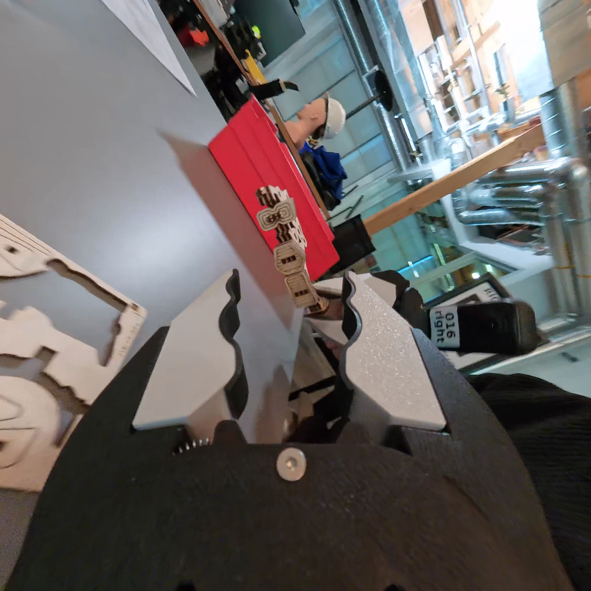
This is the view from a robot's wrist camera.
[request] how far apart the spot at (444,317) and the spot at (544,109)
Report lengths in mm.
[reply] About 2962 mm
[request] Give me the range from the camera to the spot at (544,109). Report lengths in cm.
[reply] About 198.8 cm
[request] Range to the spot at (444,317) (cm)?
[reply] About 24.3 cm
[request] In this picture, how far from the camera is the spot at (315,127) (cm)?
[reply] About 163.7 cm
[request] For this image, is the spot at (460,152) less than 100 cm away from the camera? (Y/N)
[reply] N
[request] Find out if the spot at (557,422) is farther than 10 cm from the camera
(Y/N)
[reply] Y
